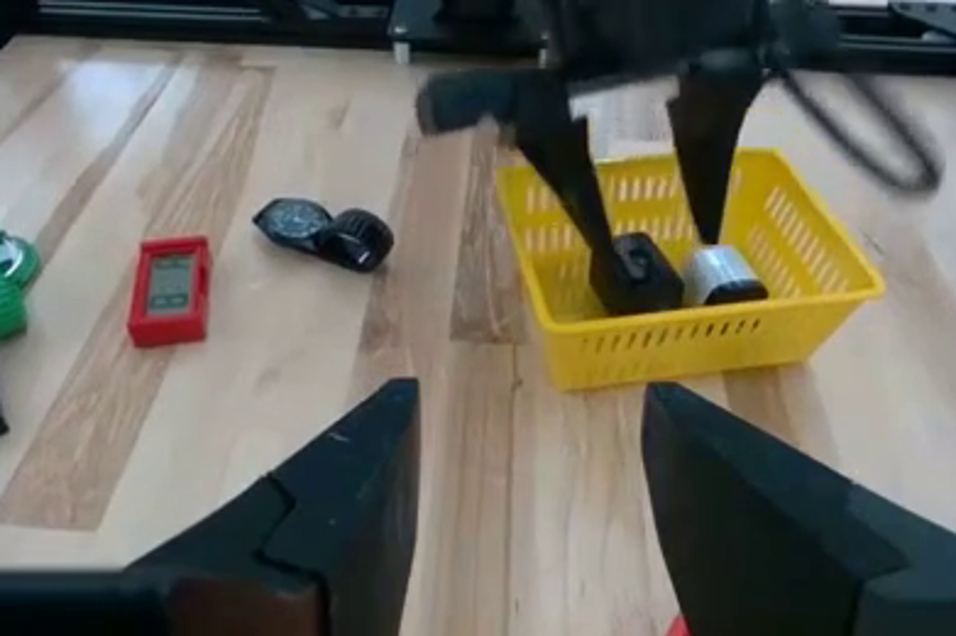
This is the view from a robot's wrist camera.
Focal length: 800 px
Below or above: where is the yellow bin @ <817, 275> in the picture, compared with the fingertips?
Above
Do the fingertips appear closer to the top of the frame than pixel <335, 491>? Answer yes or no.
Yes
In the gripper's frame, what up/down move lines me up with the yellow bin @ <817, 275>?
0.077 m down
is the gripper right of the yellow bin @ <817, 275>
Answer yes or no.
No
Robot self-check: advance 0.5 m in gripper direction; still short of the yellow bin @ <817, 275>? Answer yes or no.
No
